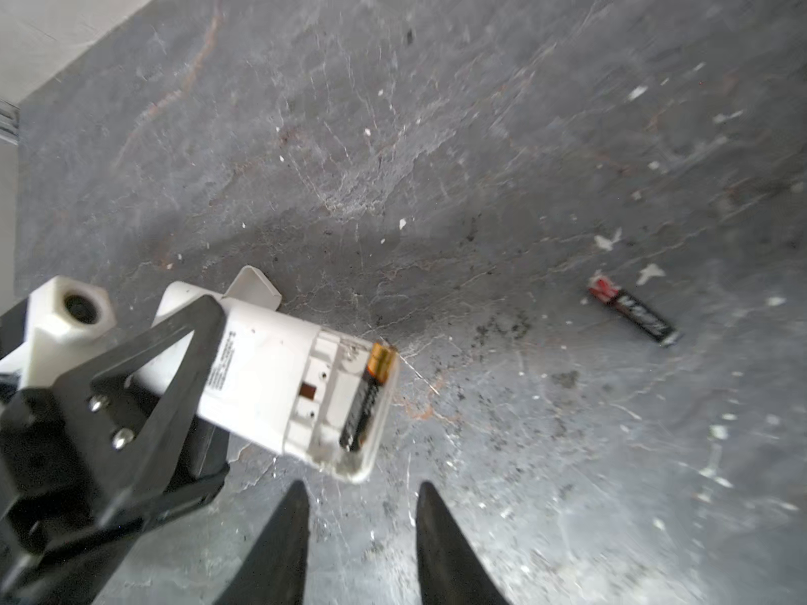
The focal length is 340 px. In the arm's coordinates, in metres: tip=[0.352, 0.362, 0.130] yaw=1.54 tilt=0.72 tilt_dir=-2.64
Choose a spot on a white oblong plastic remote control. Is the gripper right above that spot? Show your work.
White oblong plastic remote control: pixel (277, 387)
Where the gripper would land: (441, 420)
Offset right in the picture: about -0.054 m
Offset up in the picture: about 0.024 m
Picture right, in the arm's axes = (cos(yaw), sin(yaw)) = (cos(1.54), sin(1.54)) = (0.031, 1.000)
Picture up, in the arm's axes = (-sin(yaw), cos(yaw)) = (-1.000, 0.031)
Move = offset right * picture right + offset up * picture up = -0.054 * (0.031, 1.000) + 0.024 * (-1.000, 0.031) = (-0.026, -0.053) m
Goal = tip + move = (0.352, 0.362) + (-0.026, -0.053) = (0.326, 0.309) m
Length of the move = sqrt((-0.026)^2 + (-0.053)^2) = 0.059 m
Lined up (within 0.02 m)? 0.059 >= 0.02, so no
